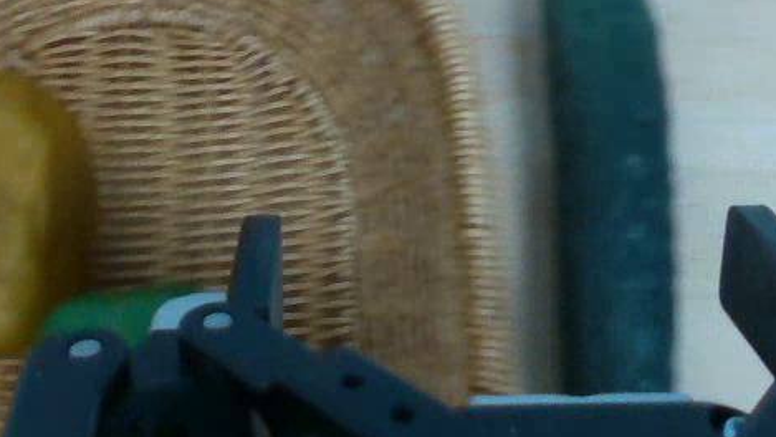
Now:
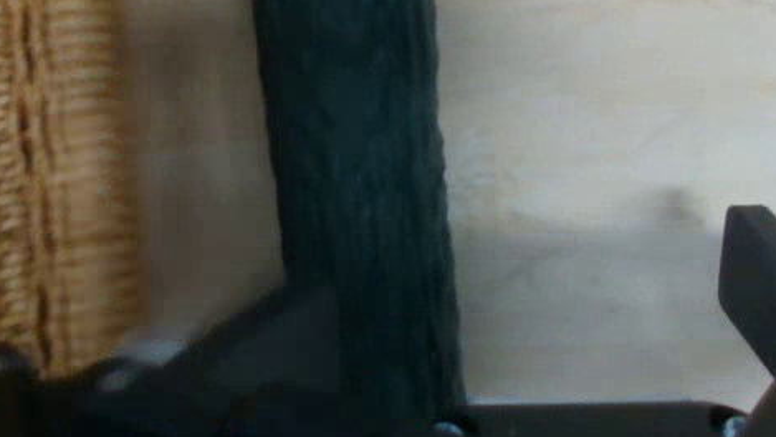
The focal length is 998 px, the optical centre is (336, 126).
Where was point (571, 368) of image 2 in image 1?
out of view
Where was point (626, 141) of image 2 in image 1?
out of view
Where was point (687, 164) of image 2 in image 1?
out of view
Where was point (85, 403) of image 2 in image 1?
on the gripper
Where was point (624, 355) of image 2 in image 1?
out of view
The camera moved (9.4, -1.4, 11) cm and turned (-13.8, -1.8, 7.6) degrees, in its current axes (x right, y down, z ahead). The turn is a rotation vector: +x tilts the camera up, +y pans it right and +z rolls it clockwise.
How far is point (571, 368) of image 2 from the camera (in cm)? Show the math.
In image 1: out of view, so can't triangulate
Estimated depth ~ 20.9 cm
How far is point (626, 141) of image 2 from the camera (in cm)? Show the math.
In image 1: out of view, so can't triangulate
Estimated depth ~ 20.7 cm
